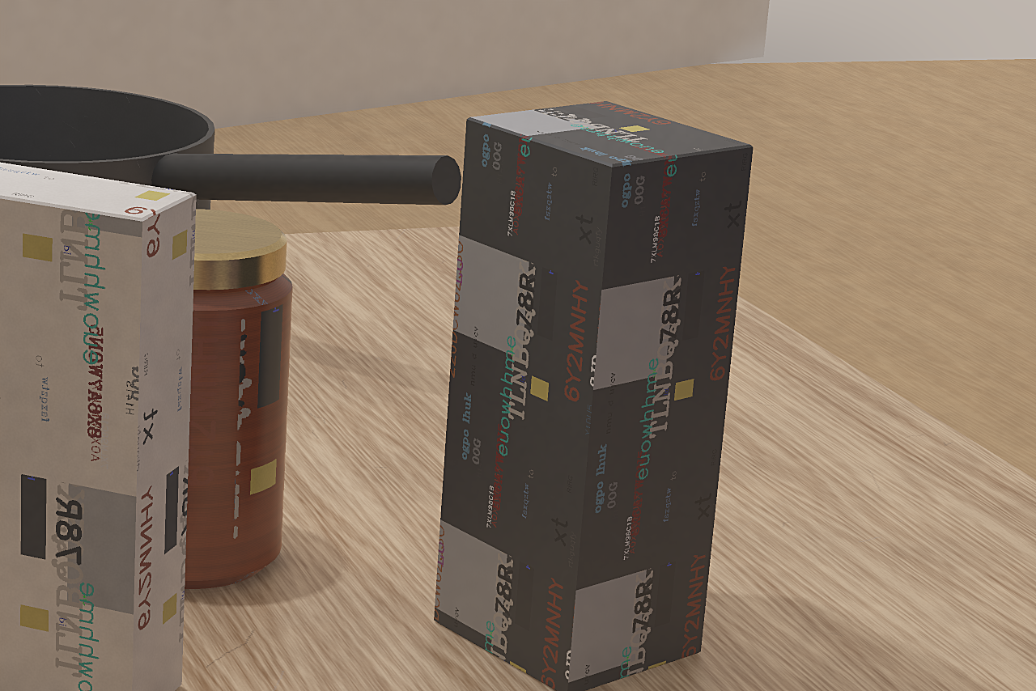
**Estimate the camera's range to the box at (588, 387).
a: 2388 mm
b: 1377 mm
c: 794 mm**
c

**Report the point-to-point distance between the box at (588, 387) and the surface at (725, 483).
a: 388 mm
b: 586 mm
c: 171 mm
d: 257 mm**
d

**I want to know how far the surface at (384, 120) is from the camera.
a: 2782 mm
b: 5231 mm
c: 1479 mm**
b

**How far is the surface at (188, 206) located from the surface at (163, 392)?
a: 407 mm
b: 60 mm
c: 114 mm
d: 215 mm**
b

